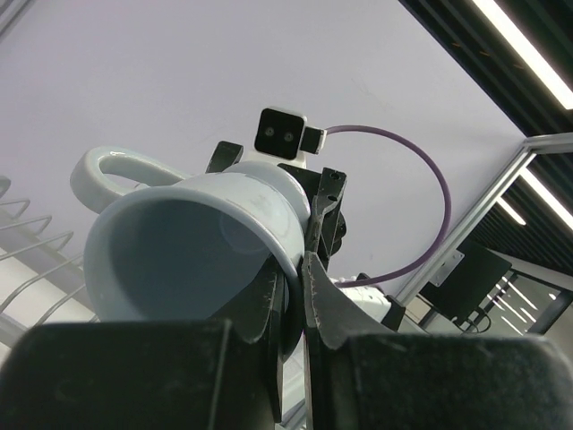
### Estimate the distance between the camera and pixel (74,206).
Looks like 0.734 metres.

### Camera-to-pixel (53,391) range?
I'd estimate 0.030 metres.

### Give an estimate of the distance between pixel (385,310) and pixel (402,279).
They're about 0.349 metres apart.

### Between pixel (463,116) and pixel (53,391), how far is it?
roughly 0.926 metres

### How far away does pixel (402,279) sit from the point where this was shot?
Close to 0.861 metres.

